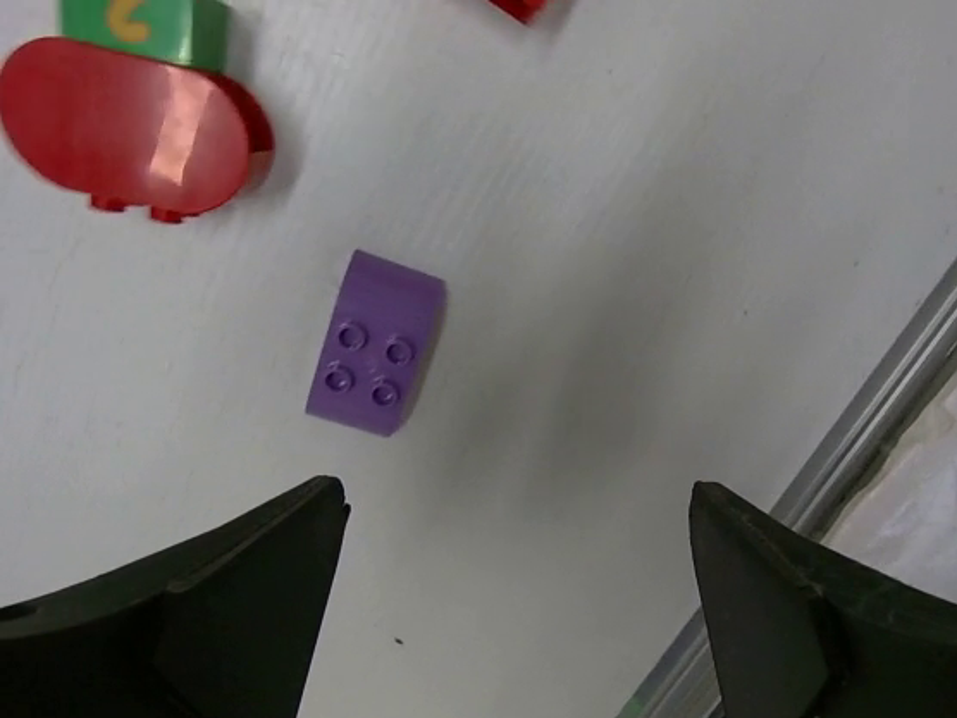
Could a small rightward step, from the camera's view, help line the gripper up with the green lego seen at (x=185, y=33)?
Answer:
No
From the camera's view, which side of the green lego seen at (x=185, y=33), right or left, is farther from the gripper?
Answer:
Left
